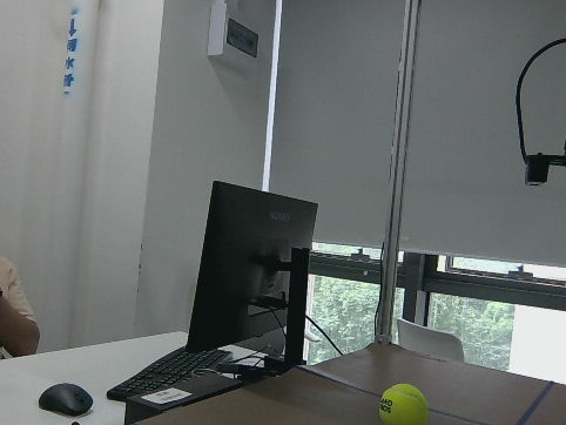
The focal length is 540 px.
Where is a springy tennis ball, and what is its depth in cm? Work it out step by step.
Pixel: (403, 405)
Opposite edges: (379, 408), (428, 408)
Size in the image = 428 − 379 = 49 px
True size ≈ 6.6 cm
Depth = focal length × true size / size in the image = 540 × 6.6 / 49 = 72.7 cm
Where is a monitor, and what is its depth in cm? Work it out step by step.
Pixel: (251, 288)
Opposite edges: (246, 339), (270, 193)
Size in the image = √((270 − 246)² + (339 − 193)²) = 148 px
True size ≈ 31.4 cm
Depth = focal length × true size / size in the image = 540 × 31.4 / 148 = 114.6 cm
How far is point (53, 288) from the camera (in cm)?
245.1
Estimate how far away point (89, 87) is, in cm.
246.7
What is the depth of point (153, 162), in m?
2.340
